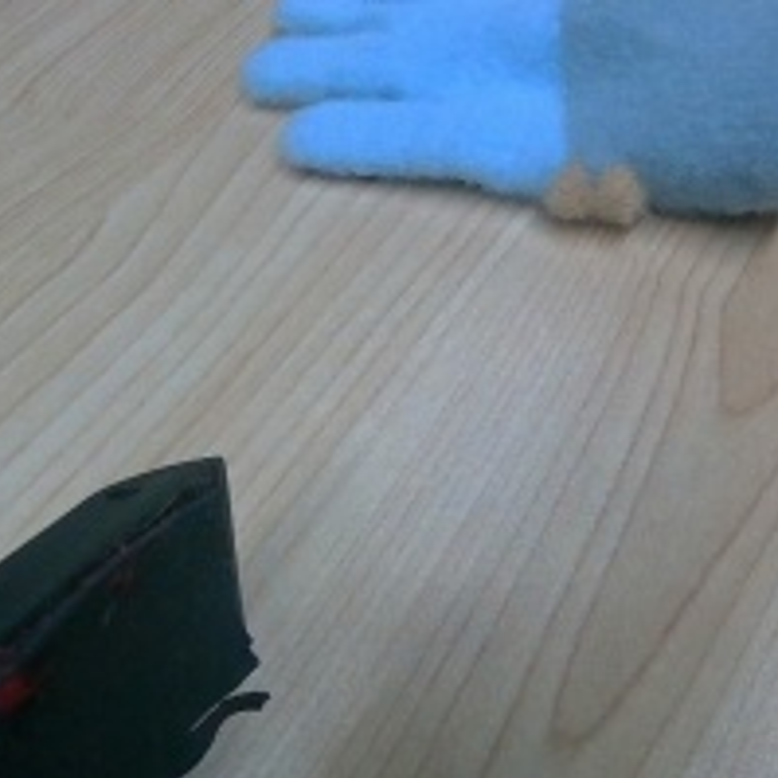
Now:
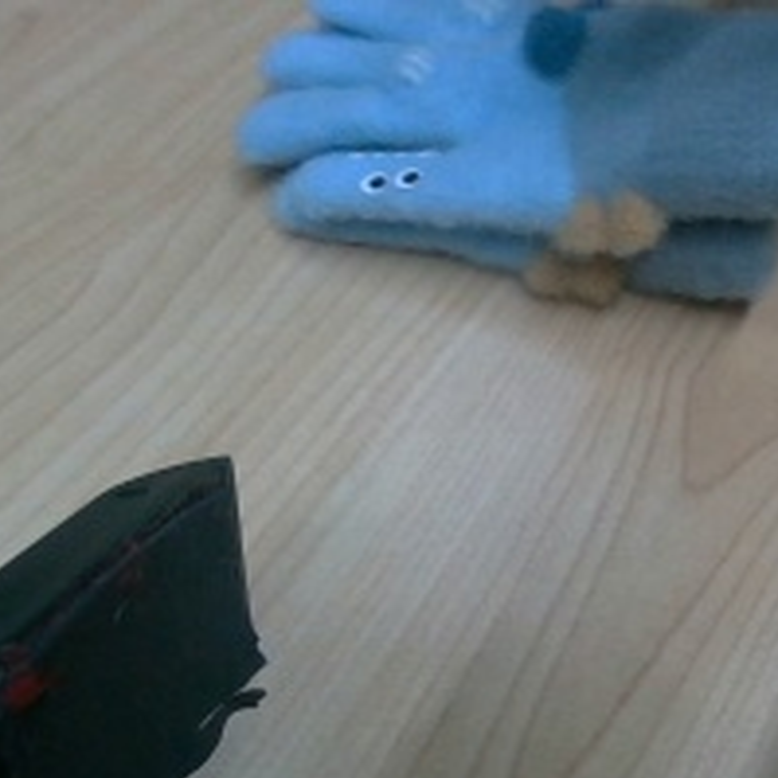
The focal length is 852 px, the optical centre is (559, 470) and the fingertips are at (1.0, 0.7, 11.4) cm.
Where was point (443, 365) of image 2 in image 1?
[465, 296]
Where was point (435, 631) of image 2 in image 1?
[468, 565]
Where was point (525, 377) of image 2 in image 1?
[552, 304]
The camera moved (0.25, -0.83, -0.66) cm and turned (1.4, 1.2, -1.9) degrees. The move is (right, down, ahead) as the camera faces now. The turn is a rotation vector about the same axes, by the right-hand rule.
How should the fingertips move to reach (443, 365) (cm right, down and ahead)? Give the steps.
Match in image 1: (465, 296)
Lens distortion: small
Without the rotation = (465, 296) rotated by (-1.4, -1.2, 1.9) degrees = (453, 314)
Shift in y = 314 − 365 = -51 px
Pixels from centre = 314 − 470 = -156 px
Depth = (focal length × move down − pixels from centre × move ahead) ÷ shift = (852 × (-0.83) − (-156) × (-0.66)) ÷ (-51) = (-707.16 − 102.96) ÷ (-51) = -810.12 ÷ (-51) = 15.9 cm
Right of the camera = (x − centre x) × depth ÷ focal length = (443 − 559) × 15.9 ÷ 852 = -2.2 cm
Down from the camera = (y − centre y) × depth ÷ focal length = (365 − 470) × 15.9 ÷ 852 = -2.0 cm
From the fingertips = (right, down, depth) − fingertips = (-2.2, -2.0, 15.9) − (1.0, 0.7, 11.4) = (-3.2, -2.7, 4.5) cm
Would the fingertips close on that exact spot? no
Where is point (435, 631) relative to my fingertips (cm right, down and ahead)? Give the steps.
Match in image 1: (468, 565)
Lens distortion: small
Without the rotation = (468, 565) rotated by (-1.4, -1.2, 1.9) degrees = (446, 583)
Shift in y = 583 − 631 = -48 px
Pixels from centre = 583 − 470 = 113 px
Depth = (focal length × move down − pixels from centre × move ahead) ÷ shift = (852 × (-0.83) − 113 × (-0.66)) ÷ (-48) = (-707.16 − (-74.58)) ÷ (-48) = -632.58 ÷ (-48) = 13.2 cm
Right of the camera = (x − centre x) × depth ÷ focal length = (435 − 559) × 13.2 ÷ 852 = -1.9 cm
Down from the camera = (y − centre y) × depth ÷ focal length = (631 − 470) × 13.2 ÷ 852 = 2.5 cm
From the fingertips = (right, down, depth) − fingertips = (-1.9, 2.5, 13.2) − (1.0, 0.7, 11.4) = (-2.9, 1.8, 1.8) cm
Would the fingertips close on that exact spot? no
